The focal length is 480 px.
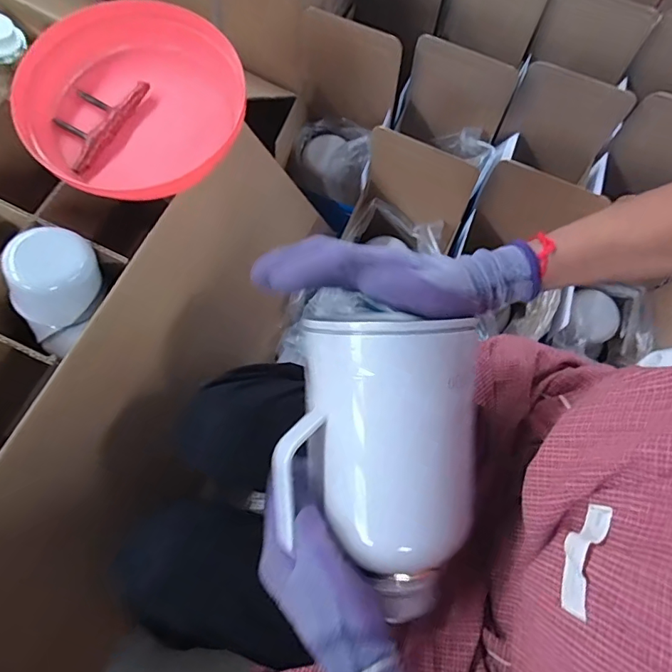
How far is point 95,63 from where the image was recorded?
0.54m

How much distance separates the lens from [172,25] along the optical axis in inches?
21.21

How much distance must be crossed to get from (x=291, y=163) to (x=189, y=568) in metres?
0.57

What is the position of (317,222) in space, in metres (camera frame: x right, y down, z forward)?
(-0.025, -0.159, 0.676)

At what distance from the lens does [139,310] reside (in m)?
0.54

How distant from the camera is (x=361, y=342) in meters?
0.31

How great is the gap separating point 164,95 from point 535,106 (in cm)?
47.1

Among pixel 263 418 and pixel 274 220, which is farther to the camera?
pixel 274 220

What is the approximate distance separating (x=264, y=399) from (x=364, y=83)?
1.536 ft

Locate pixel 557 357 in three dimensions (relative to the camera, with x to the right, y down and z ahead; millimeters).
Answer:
(227, 22, 489)

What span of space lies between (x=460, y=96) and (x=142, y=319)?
0.50 meters

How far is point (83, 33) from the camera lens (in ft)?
1.71

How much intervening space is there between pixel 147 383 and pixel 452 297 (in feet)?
1.25

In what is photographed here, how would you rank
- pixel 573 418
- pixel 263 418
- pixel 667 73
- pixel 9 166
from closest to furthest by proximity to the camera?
pixel 573 418 < pixel 263 418 < pixel 9 166 < pixel 667 73

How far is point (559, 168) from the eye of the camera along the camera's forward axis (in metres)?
0.71

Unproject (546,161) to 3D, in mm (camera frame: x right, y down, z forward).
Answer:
(310, -257, 705)

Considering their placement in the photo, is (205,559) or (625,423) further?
(205,559)

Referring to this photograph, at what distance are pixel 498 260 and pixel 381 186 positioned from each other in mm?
348

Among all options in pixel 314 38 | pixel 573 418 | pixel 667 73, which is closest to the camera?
pixel 573 418

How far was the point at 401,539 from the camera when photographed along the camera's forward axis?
336mm

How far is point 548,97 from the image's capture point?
620mm

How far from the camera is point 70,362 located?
49.4cm

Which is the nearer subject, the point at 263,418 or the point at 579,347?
the point at 263,418
